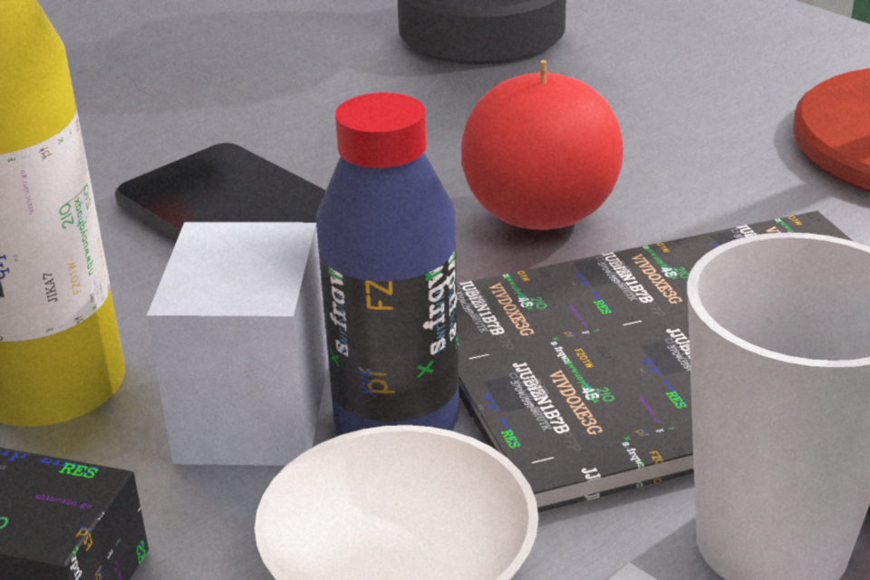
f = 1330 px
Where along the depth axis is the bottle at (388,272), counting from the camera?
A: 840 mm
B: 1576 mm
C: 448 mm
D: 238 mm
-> C
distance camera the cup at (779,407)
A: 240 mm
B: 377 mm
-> B
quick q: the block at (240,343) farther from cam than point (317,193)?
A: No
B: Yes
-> A
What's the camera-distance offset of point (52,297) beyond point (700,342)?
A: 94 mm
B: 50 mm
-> A
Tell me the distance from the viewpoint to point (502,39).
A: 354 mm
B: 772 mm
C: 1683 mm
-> B
